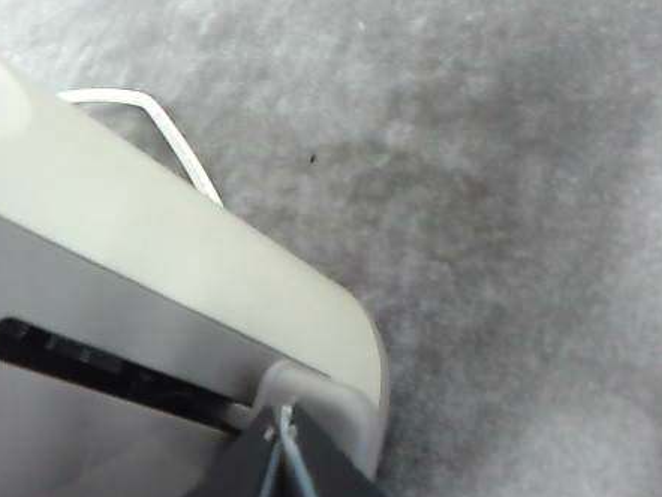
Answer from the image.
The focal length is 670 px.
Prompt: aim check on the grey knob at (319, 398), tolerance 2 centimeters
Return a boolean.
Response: True

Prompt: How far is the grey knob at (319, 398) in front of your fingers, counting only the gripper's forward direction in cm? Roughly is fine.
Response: 3 centimeters

